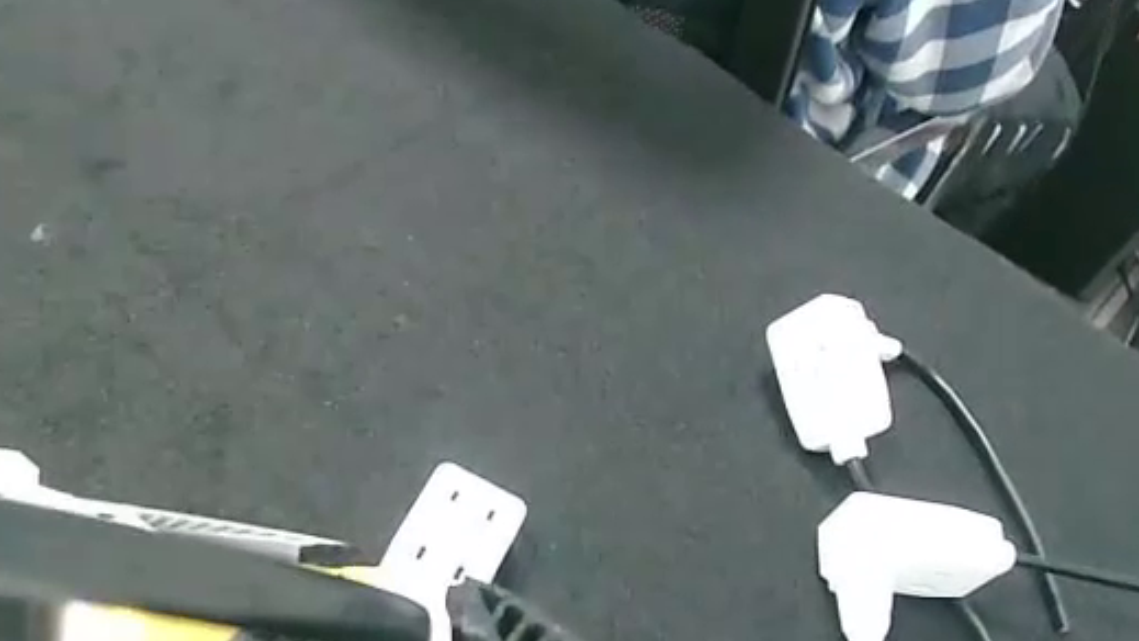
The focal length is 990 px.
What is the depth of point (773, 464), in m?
0.332
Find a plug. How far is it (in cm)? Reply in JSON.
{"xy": [830, 352], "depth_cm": 33.4}
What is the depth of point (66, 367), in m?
0.311
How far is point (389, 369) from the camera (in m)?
0.329
